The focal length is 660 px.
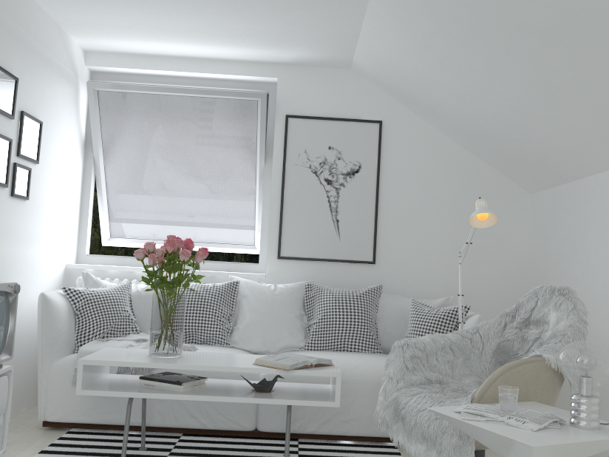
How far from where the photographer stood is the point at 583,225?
394 cm

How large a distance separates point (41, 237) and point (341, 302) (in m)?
1.98

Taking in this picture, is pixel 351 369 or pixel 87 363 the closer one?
pixel 87 363

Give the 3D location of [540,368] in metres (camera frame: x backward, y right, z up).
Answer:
(-2.58, 0.94, -0.56)

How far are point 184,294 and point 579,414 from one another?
1.90 meters

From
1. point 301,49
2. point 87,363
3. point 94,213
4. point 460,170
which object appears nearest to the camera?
point 87,363

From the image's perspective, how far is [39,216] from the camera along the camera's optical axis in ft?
13.8

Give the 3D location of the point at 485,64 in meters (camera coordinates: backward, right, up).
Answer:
(-3.44, 0.96, 0.87)

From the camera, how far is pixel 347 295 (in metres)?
4.34

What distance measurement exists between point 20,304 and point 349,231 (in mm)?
2255

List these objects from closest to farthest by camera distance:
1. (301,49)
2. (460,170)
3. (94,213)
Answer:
1. (301,49)
2. (460,170)
3. (94,213)

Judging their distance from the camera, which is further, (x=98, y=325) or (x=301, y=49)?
(x=301, y=49)

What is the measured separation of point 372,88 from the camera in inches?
193

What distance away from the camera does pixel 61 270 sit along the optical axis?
4654 millimetres

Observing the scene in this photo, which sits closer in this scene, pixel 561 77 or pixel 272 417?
pixel 561 77

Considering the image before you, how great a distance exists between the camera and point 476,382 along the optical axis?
3.06 meters

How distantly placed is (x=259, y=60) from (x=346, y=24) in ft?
3.33

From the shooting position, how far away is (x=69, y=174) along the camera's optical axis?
470 cm

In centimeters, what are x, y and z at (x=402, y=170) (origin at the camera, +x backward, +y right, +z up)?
(-487, 73, 43)

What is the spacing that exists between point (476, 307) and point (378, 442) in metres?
1.49

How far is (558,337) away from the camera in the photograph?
275 cm

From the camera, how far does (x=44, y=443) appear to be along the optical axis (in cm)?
346

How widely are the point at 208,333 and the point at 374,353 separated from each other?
1.07 m
